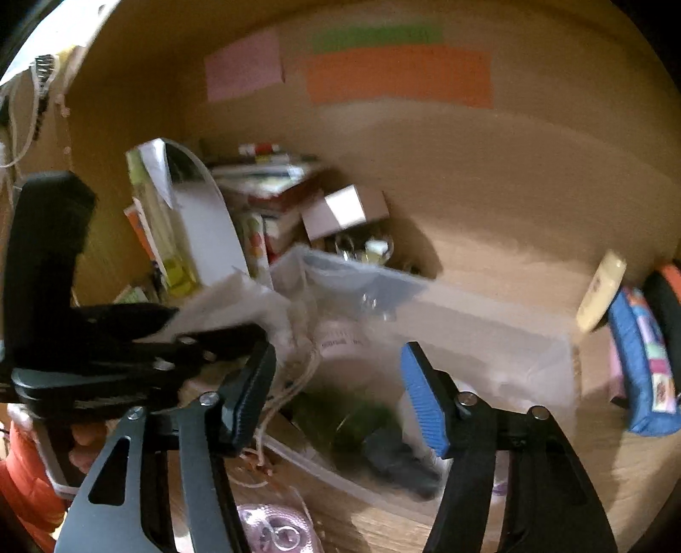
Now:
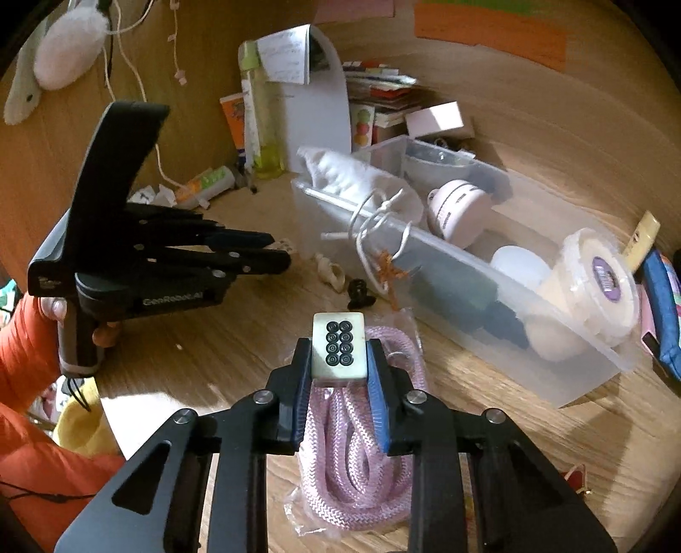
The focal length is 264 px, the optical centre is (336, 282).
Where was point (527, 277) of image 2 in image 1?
hidden
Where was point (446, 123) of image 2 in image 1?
[345, 218]
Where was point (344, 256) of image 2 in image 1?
hidden
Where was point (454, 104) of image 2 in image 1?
[353, 190]
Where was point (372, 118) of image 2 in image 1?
[262, 227]
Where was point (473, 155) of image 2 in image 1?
[384, 247]
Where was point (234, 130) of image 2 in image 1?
[144, 242]
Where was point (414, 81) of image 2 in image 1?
[303, 171]
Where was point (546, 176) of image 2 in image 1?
[480, 241]
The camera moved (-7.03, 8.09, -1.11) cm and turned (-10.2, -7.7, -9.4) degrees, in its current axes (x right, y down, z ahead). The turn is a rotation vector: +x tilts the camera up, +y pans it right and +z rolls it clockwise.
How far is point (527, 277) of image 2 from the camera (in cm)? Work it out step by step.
In image 1: hidden, so can't triangulate
Estimated depth ≈ 16.4 cm
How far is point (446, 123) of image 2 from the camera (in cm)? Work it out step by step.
In image 1: (345, 218)
Lens distortion: too large to triangulate
Estimated depth ≈ 24.3 cm
